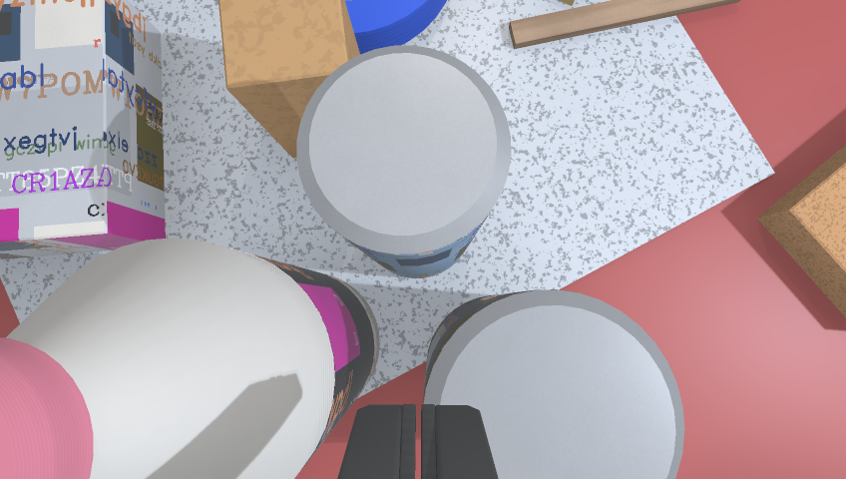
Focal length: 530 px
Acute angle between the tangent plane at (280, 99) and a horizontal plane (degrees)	90
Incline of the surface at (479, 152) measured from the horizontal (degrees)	0
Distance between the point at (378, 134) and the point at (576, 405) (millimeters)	82
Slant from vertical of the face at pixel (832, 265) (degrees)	1
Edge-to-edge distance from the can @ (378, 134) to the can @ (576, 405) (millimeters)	18
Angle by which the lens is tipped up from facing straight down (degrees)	7
